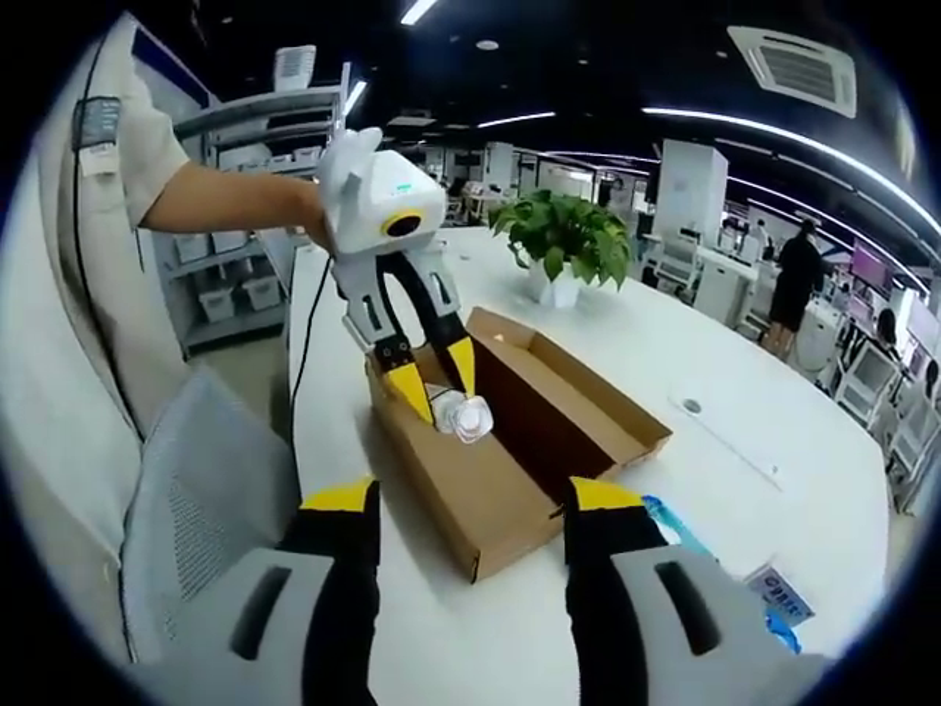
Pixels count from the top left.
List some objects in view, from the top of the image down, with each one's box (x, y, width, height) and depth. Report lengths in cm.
1. gray metal shelf: [212, 121, 122, 30]; 242.9 cm
2. white storage bin: [294, 146, 28, 16]; 259.7 cm
3. green potted plant: [490, 190, 139, 117]; 65.4 cm
4. white storage bin: [212, 231, 36, 22]; 162.0 cm
5. white office chair: [654, 234, 44, 56]; 257.9 cm
6. gray metal shelf: [169, 238, 96, 41]; 175.1 cm
7. white storage bin: [243, 275, 38, 35]; 208.5 cm
8. white storage bin: [198, 287, 37, 35]; 186.7 cm
9. gray metal shelf: [184, 303, 103, 46]; 205.8 cm
10. brown cardboard box: [366, 307, 306, 274]; 30.8 cm

